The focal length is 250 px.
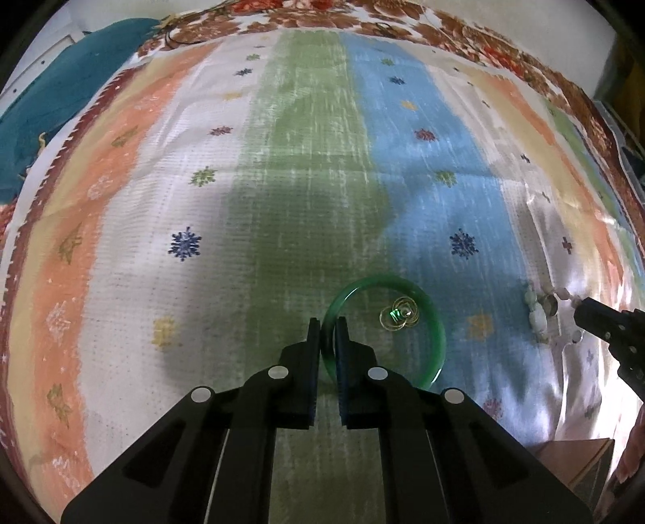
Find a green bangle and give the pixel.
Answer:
(437,327)

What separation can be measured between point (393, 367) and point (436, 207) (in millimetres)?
114

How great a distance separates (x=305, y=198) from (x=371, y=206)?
1.74 inches

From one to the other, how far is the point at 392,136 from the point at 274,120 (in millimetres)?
104

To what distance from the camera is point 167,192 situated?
0.151 meters

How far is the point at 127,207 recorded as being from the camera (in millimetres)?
143

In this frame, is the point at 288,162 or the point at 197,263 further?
the point at 288,162

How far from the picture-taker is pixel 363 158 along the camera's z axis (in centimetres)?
17.8

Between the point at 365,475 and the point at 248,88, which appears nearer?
the point at 365,475

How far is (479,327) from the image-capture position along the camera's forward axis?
13.4 centimetres

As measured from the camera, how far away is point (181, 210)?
5.76 inches

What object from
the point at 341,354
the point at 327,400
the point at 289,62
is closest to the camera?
the point at 341,354

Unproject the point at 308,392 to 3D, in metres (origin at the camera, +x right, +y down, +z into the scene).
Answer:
(-0.006, 0.041, 0.073)

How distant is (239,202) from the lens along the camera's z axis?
0.504 ft

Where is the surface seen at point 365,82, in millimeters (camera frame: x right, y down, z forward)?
(45, -213, 227)

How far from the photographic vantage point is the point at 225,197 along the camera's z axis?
0.505 ft

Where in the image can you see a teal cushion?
[61,100]

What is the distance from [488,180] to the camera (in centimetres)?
17.8

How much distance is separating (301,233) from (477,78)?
46.2 cm
